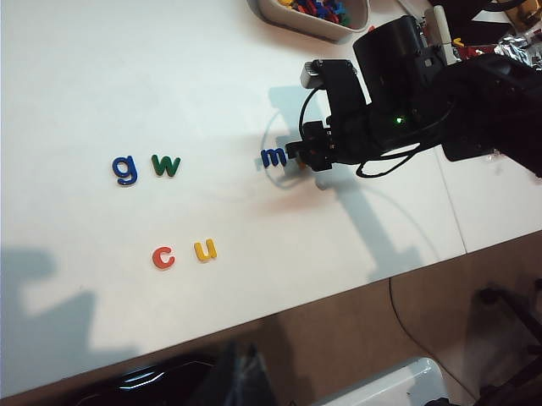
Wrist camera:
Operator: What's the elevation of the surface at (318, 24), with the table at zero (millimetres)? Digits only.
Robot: 35
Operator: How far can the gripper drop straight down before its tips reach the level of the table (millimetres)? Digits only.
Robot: 350
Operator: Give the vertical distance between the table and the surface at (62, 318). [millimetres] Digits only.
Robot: 0
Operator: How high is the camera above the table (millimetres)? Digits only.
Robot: 446
